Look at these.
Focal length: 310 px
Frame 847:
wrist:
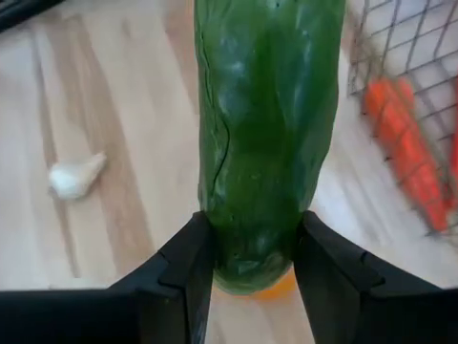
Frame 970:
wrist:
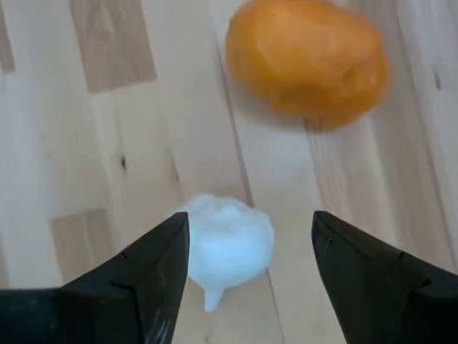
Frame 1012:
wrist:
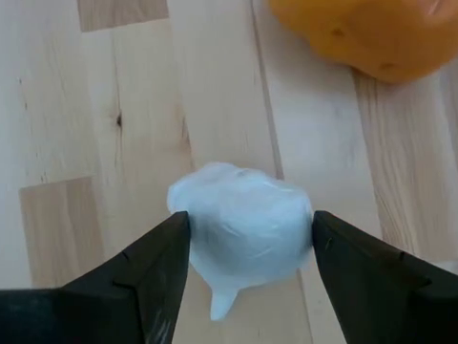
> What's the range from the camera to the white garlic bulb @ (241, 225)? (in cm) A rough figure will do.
Looks like 10 cm.
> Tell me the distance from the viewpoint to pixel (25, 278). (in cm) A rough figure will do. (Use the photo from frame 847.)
It's 34 cm away.
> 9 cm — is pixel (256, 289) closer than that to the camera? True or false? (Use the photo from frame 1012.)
false
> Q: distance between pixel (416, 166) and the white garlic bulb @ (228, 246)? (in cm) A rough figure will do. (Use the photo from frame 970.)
I'd say 14 cm.
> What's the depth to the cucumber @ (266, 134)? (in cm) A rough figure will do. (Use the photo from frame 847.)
Roughly 8 cm.
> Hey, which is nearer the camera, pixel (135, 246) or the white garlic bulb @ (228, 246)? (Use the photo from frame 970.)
It's pixel (135, 246).
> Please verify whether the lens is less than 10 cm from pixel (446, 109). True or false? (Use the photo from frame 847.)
false
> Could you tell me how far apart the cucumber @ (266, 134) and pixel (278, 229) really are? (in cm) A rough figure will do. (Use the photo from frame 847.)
3 cm or so.
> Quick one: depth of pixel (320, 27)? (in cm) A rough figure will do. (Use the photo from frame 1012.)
It's about 12 cm away.
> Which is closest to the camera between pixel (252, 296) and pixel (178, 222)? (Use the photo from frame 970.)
Pixel (178, 222) is nearer.
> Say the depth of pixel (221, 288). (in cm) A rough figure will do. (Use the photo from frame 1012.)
12 cm from the camera.
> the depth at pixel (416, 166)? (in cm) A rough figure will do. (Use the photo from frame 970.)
20 cm from the camera.
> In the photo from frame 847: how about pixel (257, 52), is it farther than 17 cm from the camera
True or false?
false
